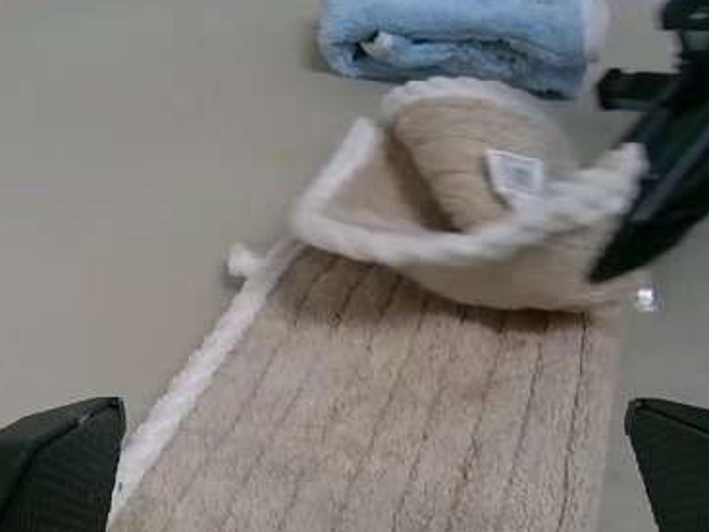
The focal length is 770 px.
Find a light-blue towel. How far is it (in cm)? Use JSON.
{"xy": [405, 16], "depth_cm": 42.0}
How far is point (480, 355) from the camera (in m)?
0.231
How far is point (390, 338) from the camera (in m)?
0.235
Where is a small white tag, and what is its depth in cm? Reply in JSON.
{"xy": [517, 176], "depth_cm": 23.7}
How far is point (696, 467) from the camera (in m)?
0.087
